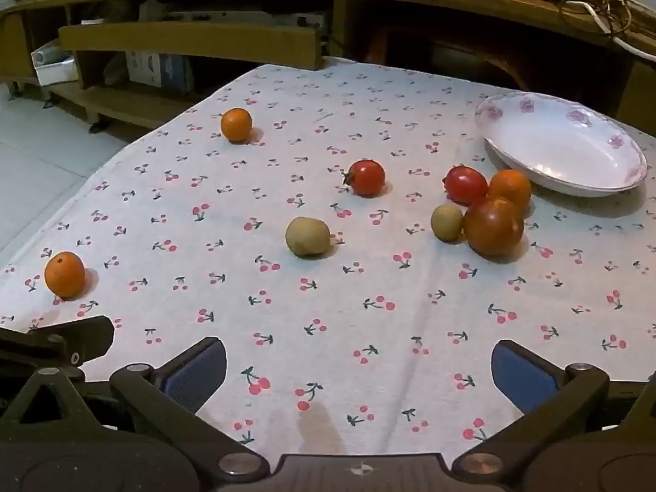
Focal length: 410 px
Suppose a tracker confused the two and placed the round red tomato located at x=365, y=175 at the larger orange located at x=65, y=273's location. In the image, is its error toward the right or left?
left
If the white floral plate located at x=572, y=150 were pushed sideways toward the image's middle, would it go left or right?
left
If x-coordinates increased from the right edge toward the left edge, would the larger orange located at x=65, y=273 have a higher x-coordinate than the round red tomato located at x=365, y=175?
yes
